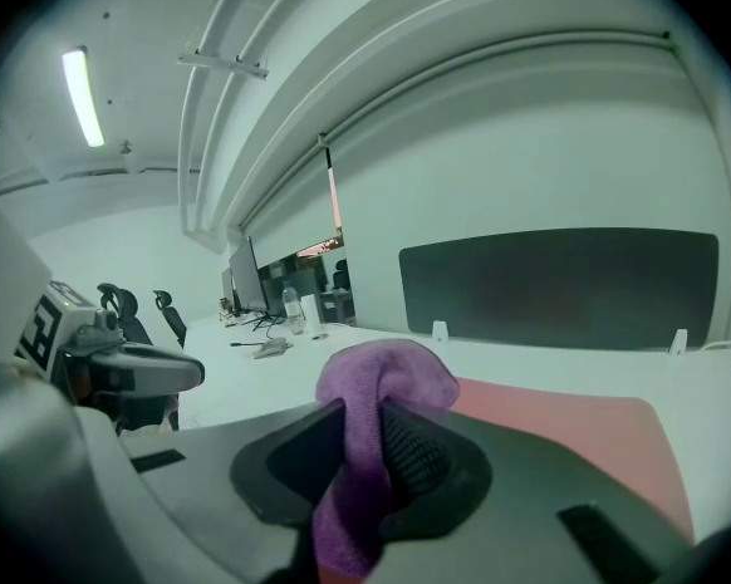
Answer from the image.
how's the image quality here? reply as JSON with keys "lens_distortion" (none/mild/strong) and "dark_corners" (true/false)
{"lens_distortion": "strong", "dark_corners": true}
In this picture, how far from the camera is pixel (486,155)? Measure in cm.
50.3
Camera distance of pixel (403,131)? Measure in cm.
66.5
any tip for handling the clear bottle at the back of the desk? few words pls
grip gently around the middle, keep upright
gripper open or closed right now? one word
Closed
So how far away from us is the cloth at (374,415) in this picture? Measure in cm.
9.2
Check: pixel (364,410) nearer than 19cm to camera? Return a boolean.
True
